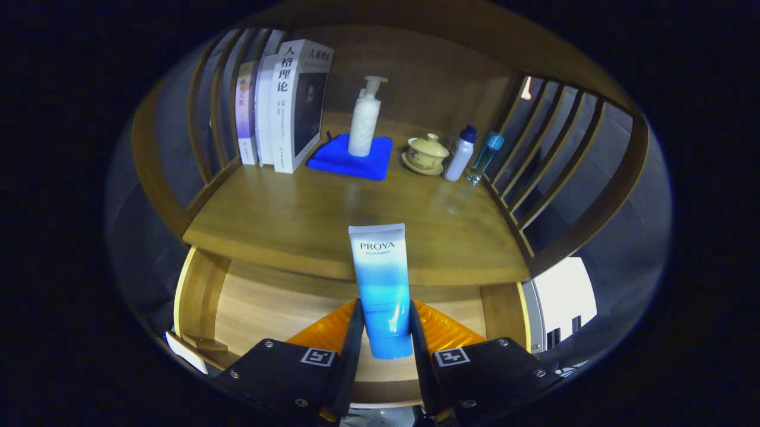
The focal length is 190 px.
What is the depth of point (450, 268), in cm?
22.3
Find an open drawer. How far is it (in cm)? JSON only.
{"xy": [261, 302], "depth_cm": 23.3}
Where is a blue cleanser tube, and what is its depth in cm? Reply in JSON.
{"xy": [383, 284], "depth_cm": 11.9}
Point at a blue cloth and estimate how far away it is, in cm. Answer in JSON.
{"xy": [353, 159], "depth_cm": 32.0}
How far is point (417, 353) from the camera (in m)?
0.075
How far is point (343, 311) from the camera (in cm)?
12.0
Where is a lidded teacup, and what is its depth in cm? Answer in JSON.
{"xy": [426, 153], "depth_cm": 32.0}
